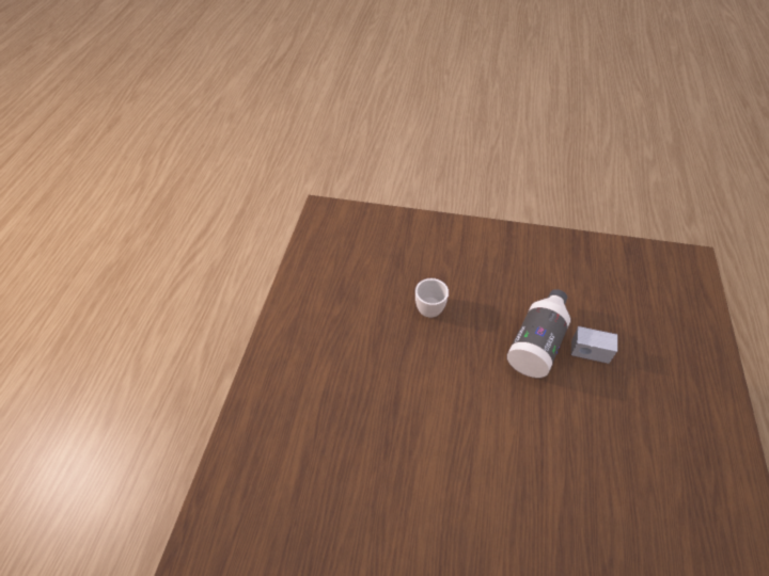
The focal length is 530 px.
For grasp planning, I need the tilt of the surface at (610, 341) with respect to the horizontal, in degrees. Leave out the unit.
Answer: 0
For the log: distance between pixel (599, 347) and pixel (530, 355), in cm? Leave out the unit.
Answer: 12
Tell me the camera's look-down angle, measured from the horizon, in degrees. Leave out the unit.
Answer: 53
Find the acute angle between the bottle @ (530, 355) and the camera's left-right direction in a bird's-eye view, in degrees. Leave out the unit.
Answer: 60
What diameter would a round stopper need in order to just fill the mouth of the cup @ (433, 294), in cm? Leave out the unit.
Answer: 5
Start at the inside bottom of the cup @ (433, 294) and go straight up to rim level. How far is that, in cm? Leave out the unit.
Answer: 4
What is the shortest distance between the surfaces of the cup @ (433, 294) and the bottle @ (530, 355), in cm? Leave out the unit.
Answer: 13
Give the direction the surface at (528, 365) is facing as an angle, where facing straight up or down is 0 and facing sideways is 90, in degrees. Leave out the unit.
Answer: 90
